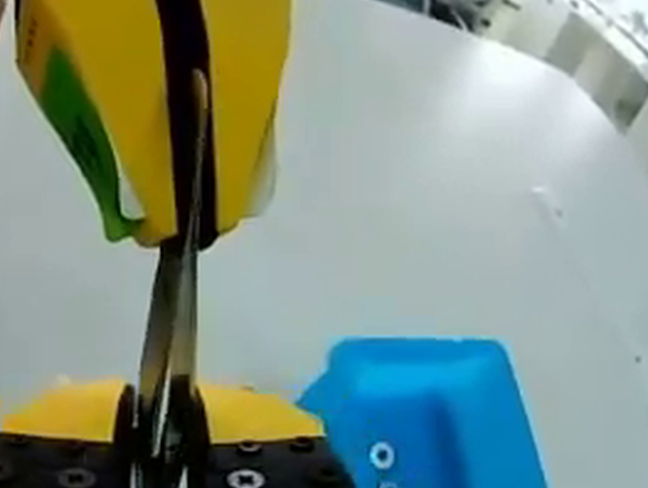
I'd like the distance from the camera to the surface at 553,225.
a. 1.122 m
b. 0.136 m
c. 0.274 m
d. 0.555 m
d.
I'd like the distance from the camera to the surface at 461,447.
a. 1.092 m
b. 0.568 m
c. 2.102 m
d. 0.295 m
d.
I'd like the distance from the camera to the surface at 82,38.
a. 0.106 m
b. 0.064 m
b.
